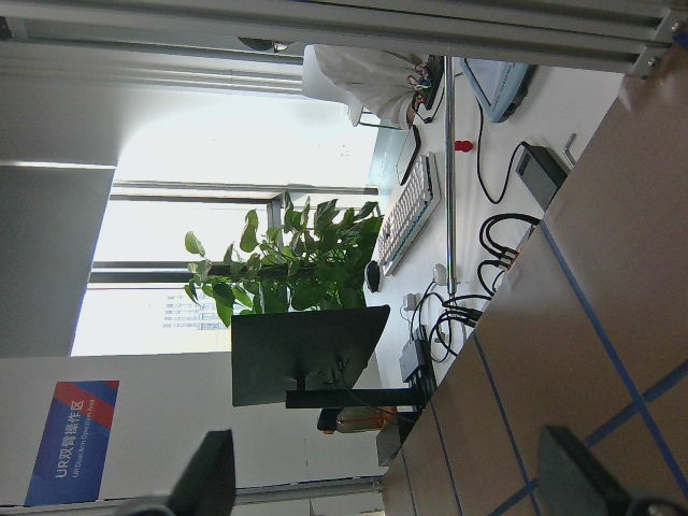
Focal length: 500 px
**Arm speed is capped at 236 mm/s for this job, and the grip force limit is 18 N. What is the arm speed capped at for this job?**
The arm speed is capped at 236 mm/s.

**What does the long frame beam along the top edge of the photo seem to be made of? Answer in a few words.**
Metal, probably aluminium

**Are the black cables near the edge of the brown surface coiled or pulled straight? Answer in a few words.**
Looped and coiled

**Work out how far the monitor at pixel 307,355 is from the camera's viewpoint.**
Approximately 109.5 centimeters.

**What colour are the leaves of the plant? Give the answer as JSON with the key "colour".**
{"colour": "green"}

